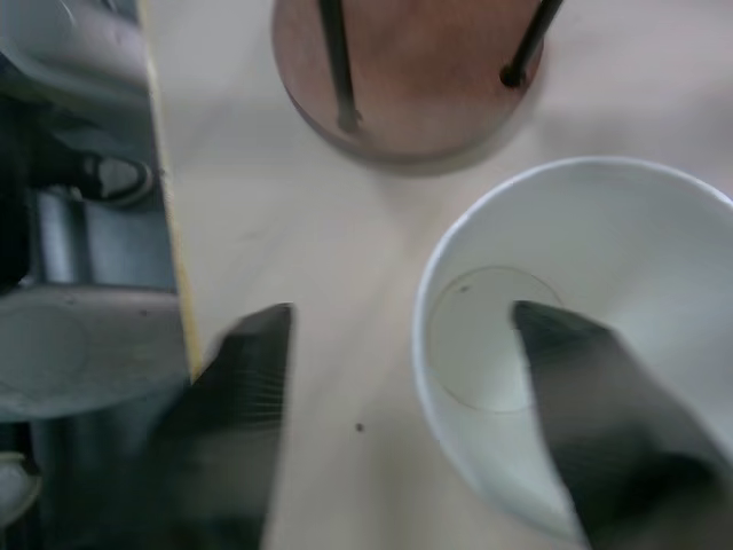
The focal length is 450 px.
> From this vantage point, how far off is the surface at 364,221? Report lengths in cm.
17.5 cm.
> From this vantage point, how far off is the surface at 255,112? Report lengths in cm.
18.1 cm.
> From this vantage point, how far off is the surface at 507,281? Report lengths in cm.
16.7 cm.
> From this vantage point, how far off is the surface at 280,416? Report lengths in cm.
8.2 cm.
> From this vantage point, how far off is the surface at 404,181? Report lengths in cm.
17.7 cm.
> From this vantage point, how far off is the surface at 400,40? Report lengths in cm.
17.4 cm.
